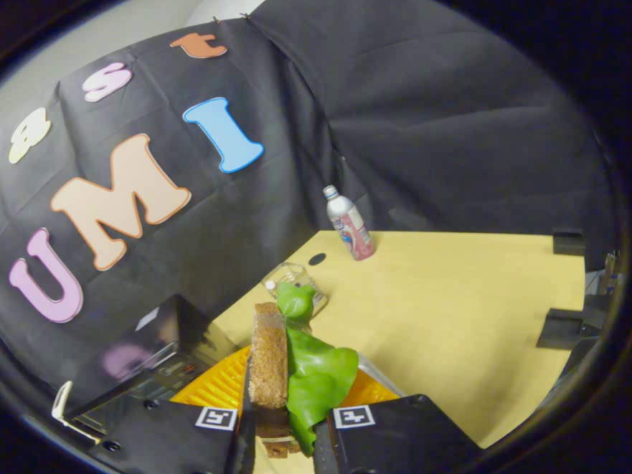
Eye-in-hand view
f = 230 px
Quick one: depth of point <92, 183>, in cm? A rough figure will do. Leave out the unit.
41
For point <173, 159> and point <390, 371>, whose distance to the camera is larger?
point <173, 159>
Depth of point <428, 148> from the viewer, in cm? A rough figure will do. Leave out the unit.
69
